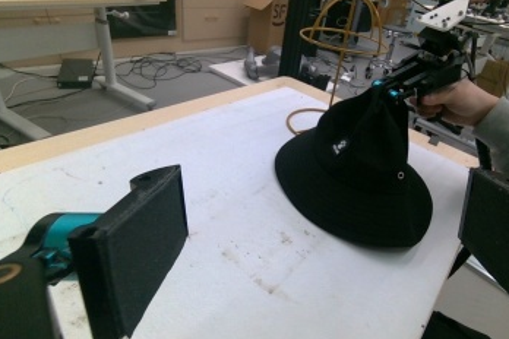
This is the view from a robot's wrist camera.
The physical width of the hat comes out to 17.3 cm.
